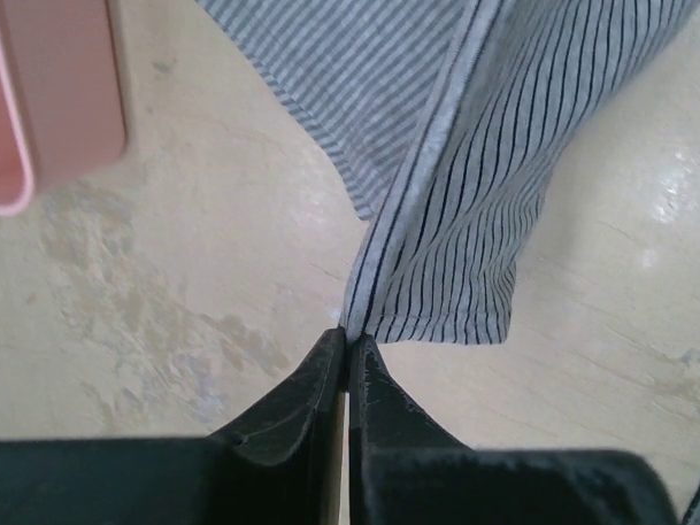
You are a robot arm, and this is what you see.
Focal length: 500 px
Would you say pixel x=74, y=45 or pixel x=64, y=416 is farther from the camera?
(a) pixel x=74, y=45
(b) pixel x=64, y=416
(b)
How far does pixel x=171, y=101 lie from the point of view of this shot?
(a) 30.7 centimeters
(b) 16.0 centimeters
(a)
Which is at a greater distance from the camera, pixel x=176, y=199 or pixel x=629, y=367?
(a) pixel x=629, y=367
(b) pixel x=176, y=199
(b)
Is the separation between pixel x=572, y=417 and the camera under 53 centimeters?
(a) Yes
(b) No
(a)
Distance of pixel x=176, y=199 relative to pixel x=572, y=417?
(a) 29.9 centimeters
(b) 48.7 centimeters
(a)
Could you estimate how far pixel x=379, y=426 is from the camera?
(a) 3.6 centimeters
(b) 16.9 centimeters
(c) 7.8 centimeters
(c)
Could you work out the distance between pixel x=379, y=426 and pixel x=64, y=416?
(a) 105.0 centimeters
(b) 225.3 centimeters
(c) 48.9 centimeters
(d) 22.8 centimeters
(c)
